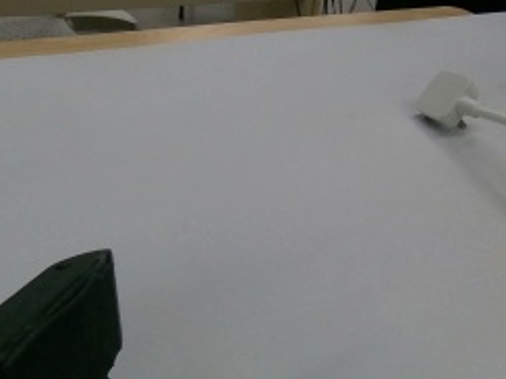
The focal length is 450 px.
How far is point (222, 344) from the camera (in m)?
0.18
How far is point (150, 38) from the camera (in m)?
0.46
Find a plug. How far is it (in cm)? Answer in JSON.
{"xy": [451, 88], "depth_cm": 33.5}
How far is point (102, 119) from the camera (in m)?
0.31
